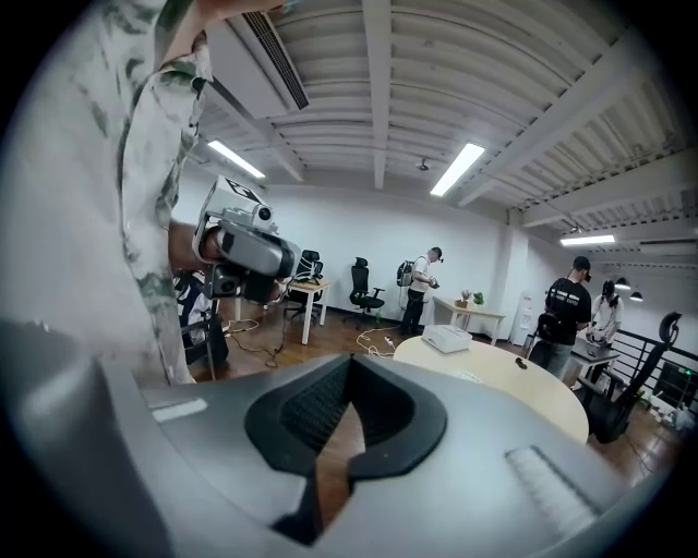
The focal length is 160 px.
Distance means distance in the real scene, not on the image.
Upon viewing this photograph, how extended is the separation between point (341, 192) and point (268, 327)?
2929 mm

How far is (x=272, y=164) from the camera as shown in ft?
10.097

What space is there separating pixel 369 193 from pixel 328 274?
74.45 inches

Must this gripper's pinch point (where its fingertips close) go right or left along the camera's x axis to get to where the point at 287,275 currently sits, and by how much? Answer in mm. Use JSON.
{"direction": "left", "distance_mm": 46}

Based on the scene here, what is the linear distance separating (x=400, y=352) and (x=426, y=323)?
9.329 ft

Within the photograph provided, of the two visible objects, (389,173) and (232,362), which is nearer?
(232,362)

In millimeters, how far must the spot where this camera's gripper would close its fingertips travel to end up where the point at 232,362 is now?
1860

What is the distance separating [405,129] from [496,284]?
348.1cm

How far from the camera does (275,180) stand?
3358mm

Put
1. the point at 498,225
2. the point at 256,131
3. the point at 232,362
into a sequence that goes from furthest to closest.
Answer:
1. the point at 498,225
2. the point at 256,131
3. the point at 232,362

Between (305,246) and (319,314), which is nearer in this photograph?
(319,314)

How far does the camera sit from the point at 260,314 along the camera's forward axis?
254.5 cm

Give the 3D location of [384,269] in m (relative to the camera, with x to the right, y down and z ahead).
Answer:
(0.669, -0.089, 3.267)

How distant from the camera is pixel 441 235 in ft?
10.003

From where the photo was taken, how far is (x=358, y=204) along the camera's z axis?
3.262 meters

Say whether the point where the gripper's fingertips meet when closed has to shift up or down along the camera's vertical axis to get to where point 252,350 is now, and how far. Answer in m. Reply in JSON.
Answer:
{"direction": "down", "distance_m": 0.801}

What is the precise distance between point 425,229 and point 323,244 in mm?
2133

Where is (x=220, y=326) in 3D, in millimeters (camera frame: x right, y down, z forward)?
(-1115, 448, 1162)

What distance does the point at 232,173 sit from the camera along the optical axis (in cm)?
255.1

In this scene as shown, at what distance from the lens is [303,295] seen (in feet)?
8.713

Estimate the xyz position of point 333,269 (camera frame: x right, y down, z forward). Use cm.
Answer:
(-37.5, -9.3, 342.4)

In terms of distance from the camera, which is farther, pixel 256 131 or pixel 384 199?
pixel 384 199

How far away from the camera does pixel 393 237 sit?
3.201m

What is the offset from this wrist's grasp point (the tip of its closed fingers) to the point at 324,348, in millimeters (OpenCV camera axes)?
(-334, 896, 1883)

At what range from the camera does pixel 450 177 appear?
1.667 m

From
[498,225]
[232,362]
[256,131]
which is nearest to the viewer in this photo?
[232,362]

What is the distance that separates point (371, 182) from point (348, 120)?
145.6 centimetres
